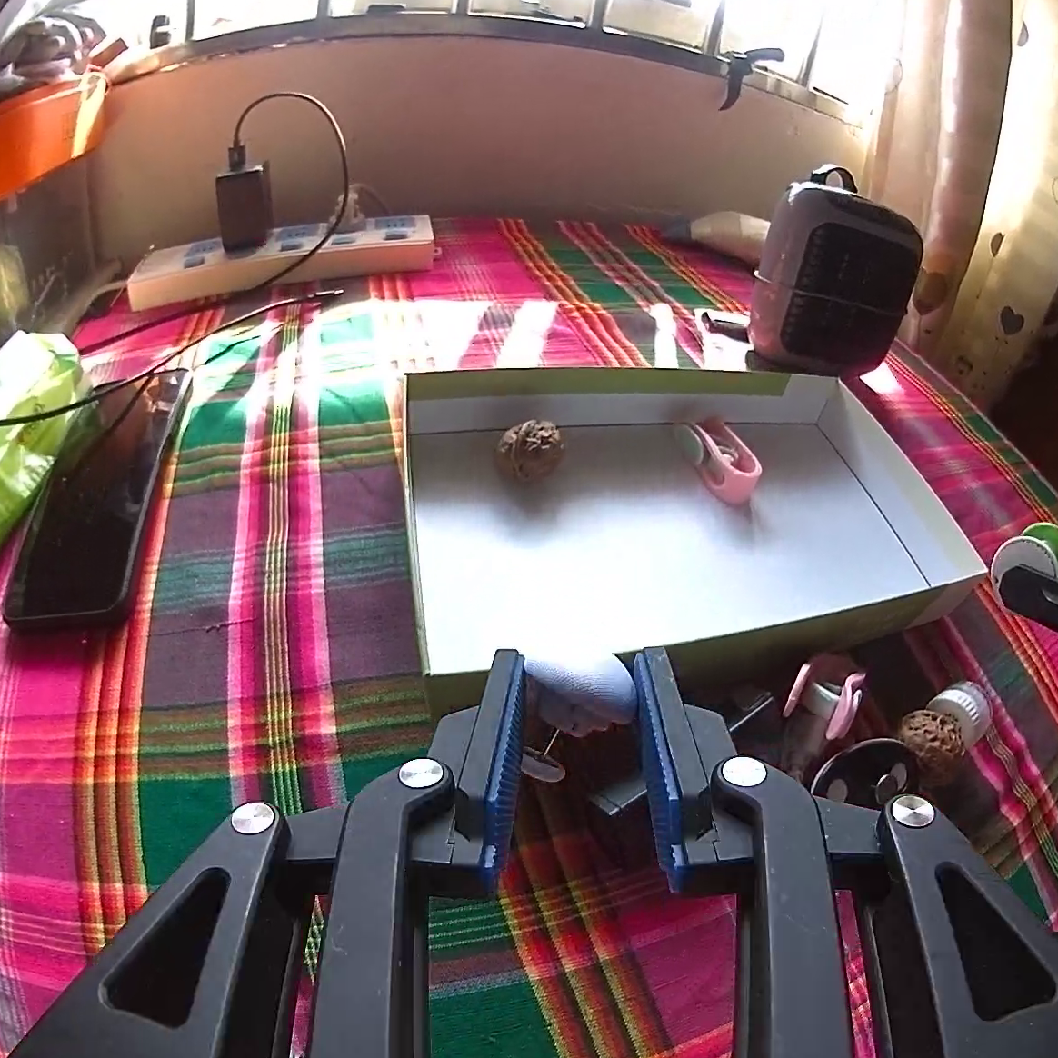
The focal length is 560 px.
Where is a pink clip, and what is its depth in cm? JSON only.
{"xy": [727, 468], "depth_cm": 25.0}
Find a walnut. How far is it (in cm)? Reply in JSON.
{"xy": [531, 448], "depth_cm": 23.0}
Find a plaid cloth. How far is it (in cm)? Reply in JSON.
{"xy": [223, 641], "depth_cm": 17.0}
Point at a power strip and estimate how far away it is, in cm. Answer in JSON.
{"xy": [389, 243], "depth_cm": 37.0}
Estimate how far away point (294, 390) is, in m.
0.270
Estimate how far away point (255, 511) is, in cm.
21.3
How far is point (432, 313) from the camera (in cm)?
34.2
